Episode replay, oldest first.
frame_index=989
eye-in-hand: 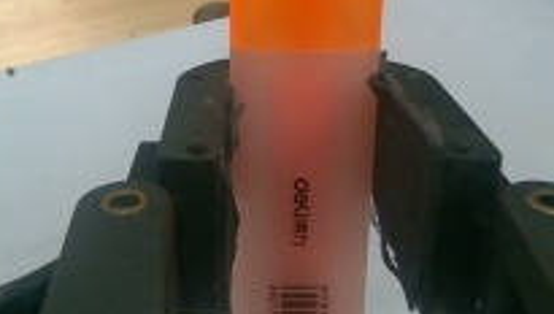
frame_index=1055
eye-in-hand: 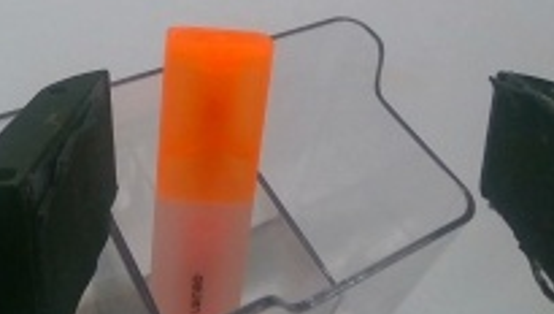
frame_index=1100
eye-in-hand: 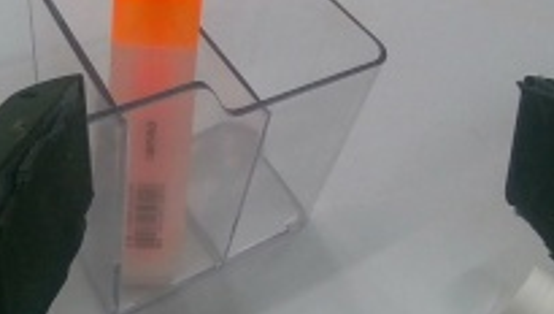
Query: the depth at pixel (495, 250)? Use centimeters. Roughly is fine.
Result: 24 cm
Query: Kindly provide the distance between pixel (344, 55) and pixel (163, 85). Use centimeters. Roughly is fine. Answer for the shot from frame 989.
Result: 24 cm
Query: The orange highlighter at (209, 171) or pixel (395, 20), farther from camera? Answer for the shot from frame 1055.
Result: Pixel (395, 20)
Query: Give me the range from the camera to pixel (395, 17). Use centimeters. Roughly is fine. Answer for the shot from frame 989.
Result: 41 cm
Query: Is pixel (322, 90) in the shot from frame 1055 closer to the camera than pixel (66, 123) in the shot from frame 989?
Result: Yes
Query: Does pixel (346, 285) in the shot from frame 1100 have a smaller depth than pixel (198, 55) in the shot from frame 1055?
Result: No
